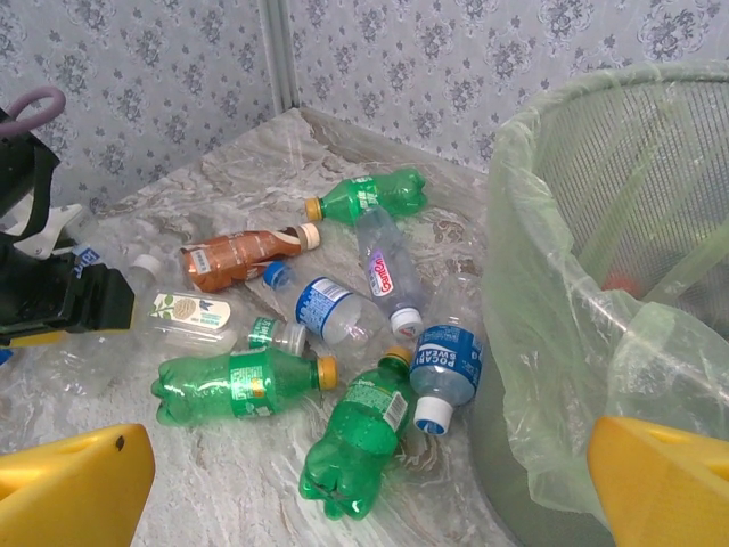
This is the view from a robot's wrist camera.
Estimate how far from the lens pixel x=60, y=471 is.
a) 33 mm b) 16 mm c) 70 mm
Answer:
c)
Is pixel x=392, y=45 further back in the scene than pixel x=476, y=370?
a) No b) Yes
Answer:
b)
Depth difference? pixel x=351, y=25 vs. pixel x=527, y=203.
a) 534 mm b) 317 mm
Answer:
a)
